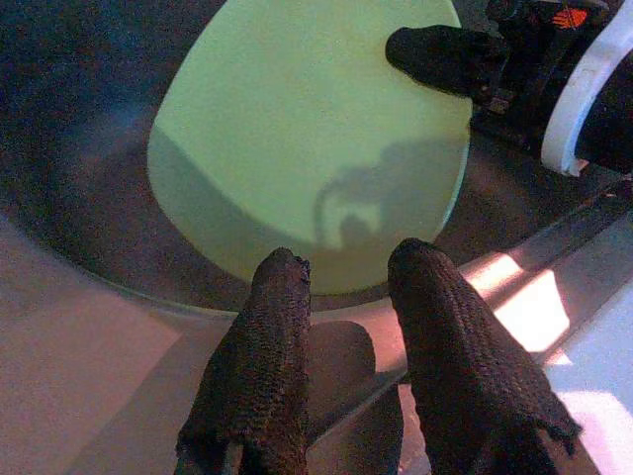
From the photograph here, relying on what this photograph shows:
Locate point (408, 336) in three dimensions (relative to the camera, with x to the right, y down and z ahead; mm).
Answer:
(18, 20, 82)

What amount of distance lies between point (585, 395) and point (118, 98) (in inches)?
16.16

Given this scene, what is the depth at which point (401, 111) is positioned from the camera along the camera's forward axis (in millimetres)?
230

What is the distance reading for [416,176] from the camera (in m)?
0.215

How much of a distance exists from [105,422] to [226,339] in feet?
0.146

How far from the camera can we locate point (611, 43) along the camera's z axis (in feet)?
0.484

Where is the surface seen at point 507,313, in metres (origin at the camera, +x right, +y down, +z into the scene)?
(0.063, 0.024, 0.133)

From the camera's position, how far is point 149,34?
14.19 inches

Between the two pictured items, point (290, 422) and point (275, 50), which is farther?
point (275, 50)

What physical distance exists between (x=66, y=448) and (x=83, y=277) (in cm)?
4.6

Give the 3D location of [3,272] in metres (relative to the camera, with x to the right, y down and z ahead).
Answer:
(-0.085, 0.009, 0.108)

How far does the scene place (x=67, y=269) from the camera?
115mm

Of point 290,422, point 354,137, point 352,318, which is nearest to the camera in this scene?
point 290,422

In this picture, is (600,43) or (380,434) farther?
(600,43)

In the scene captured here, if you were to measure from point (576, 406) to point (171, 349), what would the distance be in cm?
11.6

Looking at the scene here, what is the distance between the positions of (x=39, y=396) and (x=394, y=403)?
0.083m

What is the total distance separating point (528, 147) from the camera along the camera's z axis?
0.187 meters

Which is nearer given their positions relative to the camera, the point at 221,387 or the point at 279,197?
the point at 221,387

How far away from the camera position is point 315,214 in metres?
0.235

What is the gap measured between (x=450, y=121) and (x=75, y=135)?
302mm

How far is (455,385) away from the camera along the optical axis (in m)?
0.064

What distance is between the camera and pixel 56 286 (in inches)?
4.33

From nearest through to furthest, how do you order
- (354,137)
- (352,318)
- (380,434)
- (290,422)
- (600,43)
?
1. (290,422)
2. (380,434)
3. (352,318)
4. (600,43)
5. (354,137)
